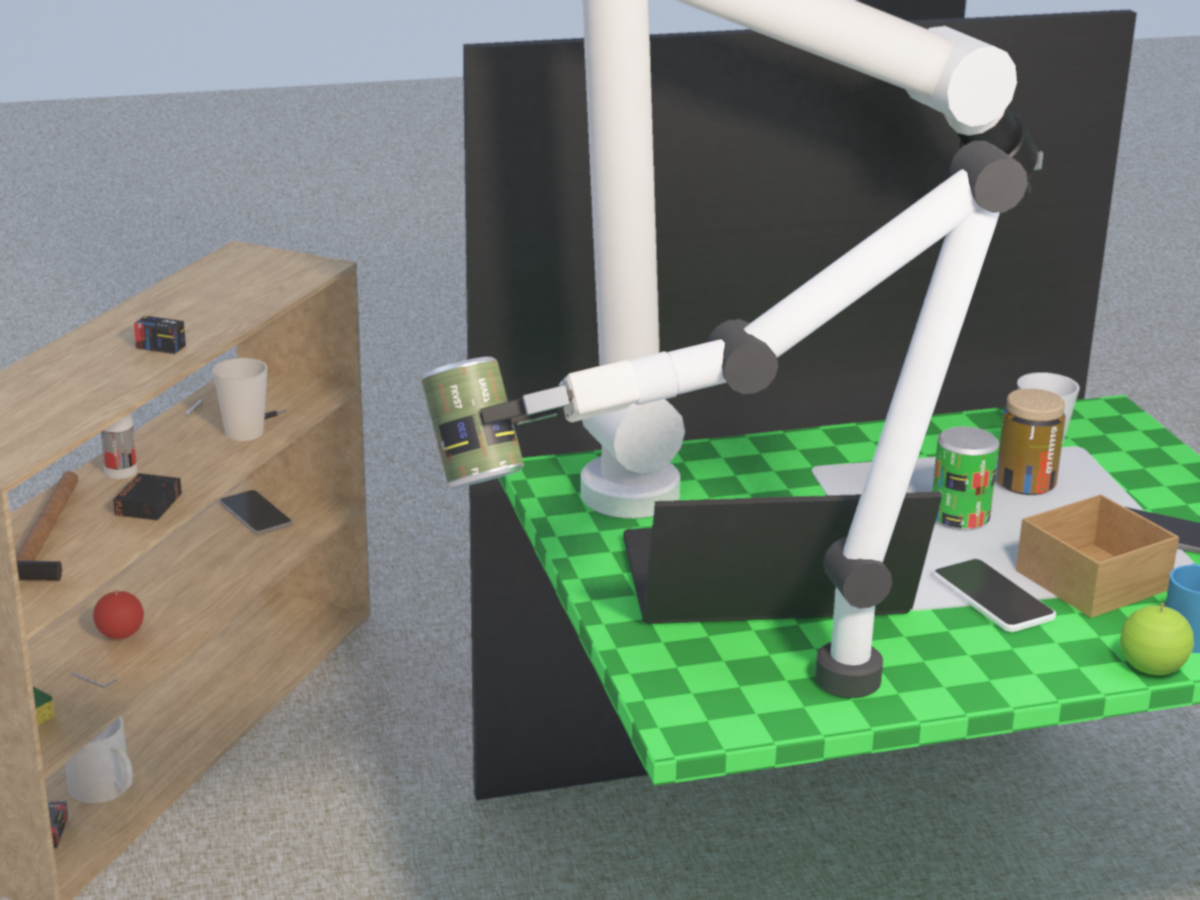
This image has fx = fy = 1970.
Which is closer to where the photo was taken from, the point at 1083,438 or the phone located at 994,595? phone located at 994,595
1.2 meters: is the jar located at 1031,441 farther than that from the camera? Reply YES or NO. YES
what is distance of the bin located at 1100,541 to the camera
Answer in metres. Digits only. 2.36
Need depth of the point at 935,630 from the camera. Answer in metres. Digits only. 2.20
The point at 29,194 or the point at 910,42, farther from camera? point at 29,194
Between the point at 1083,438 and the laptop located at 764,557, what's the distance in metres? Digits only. 0.72
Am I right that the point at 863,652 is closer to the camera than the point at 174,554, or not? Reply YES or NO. YES
